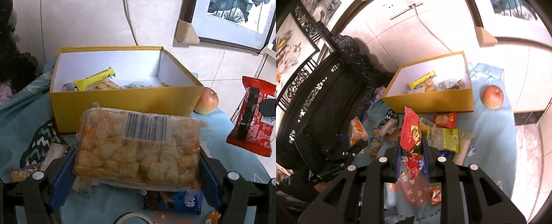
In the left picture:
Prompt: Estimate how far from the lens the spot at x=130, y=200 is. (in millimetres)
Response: 259

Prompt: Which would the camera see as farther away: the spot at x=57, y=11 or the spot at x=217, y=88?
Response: spot at x=217, y=88

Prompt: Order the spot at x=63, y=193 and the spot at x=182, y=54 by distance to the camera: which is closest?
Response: spot at x=63, y=193

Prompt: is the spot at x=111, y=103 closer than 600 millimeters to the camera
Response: yep

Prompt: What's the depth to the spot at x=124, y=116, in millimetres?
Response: 102

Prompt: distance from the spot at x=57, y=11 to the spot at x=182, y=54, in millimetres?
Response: 506

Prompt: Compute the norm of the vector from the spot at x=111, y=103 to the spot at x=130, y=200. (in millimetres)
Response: 182

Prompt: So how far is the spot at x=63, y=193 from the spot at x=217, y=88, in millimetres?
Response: 968

